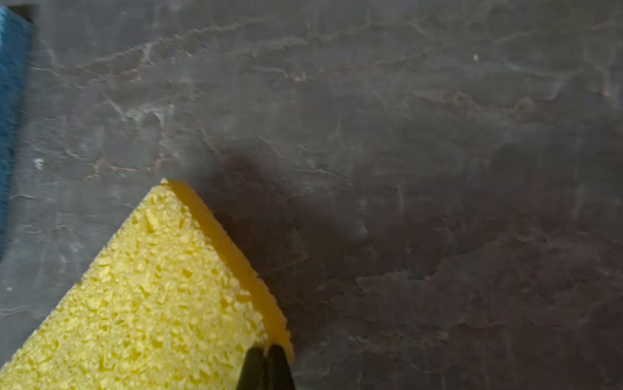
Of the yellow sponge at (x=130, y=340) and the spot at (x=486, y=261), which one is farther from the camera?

the spot at (x=486, y=261)

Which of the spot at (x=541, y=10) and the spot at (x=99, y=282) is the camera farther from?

the spot at (x=541, y=10)

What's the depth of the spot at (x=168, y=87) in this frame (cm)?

14.3 centimetres

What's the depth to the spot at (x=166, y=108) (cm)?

14.2 centimetres

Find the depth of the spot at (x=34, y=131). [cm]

14.2 centimetres

